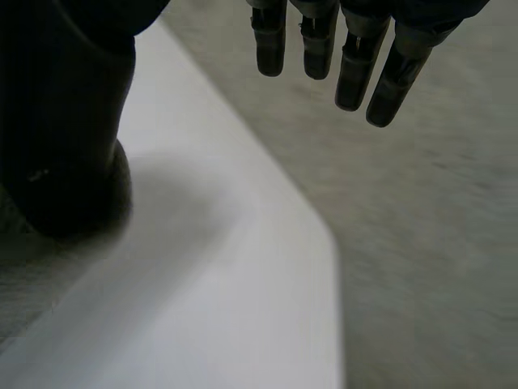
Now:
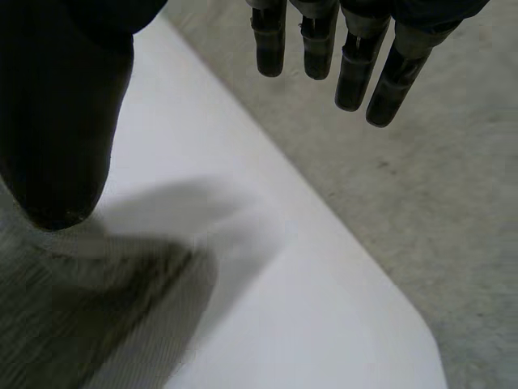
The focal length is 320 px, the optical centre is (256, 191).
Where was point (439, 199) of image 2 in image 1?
[345, 123]
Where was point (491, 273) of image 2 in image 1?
[381, 186]
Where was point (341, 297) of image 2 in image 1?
[251, 202]
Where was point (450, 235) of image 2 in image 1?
[352, 155]
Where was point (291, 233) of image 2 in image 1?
[207, 147]
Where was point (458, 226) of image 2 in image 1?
[359, 147]
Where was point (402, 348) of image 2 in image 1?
[302, 245]
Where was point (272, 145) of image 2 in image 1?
[194, 66]
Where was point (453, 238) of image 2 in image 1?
[354, 158]
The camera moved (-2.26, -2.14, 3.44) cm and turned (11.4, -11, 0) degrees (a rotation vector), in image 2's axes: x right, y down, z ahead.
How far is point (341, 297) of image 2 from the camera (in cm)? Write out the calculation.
In image 1: (251, 202)
Lens distortion: small
With the camera's turn undone = (251, 202) rotated by (-11.4, 11, 0) degrees = (314, 268)
Disparity in y = 268 - 297 = -29 px
Pixels from centre = 268 - 191 = 77 px
Depth = (focal length × move down - pixels from centre × move ahead) / disparity = (320 × (-2.14) - 77 × 3.44) / (-29) = (-684.8 - 264.88) / (-29) = -949.68 / (-29) = 32.7 cm
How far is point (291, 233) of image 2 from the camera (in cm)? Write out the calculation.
In image 1: (207, 147)
Lens distortion: small
With the camera's turn undone = (207, 147) rotated by (-11.4, 11, 0) degrees = (269, 211)
Disparity in x = 269 - 291 = -22 px
Pixels from centre = 269 - 256 = 13 px
Depth = (focal length × move right - pixels from centre × move ahead) / disparity = (320 × (-2.26) - 13 × 3.44) / (-22) = (-723.2 - 44.72) / (-22) = -767.92 / (-22) = 34.9 cm
